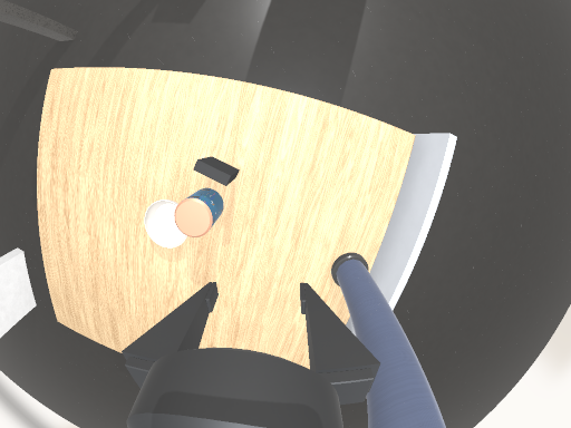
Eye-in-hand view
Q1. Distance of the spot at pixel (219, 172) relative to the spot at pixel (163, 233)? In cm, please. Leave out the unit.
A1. 24.4

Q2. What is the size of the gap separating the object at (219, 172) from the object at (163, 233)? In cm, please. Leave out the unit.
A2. 10.2

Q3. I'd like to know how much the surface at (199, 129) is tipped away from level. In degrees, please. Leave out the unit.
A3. 0

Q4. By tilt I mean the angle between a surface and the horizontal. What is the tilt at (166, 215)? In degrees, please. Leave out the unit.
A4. 0

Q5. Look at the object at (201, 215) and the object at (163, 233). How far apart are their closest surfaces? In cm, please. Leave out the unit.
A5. 0.7

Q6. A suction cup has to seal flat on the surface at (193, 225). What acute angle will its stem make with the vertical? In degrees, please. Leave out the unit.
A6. 0

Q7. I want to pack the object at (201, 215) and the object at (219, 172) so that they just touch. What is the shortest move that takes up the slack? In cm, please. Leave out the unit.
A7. 4.2

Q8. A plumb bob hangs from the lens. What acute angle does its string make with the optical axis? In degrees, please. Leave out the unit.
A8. 16

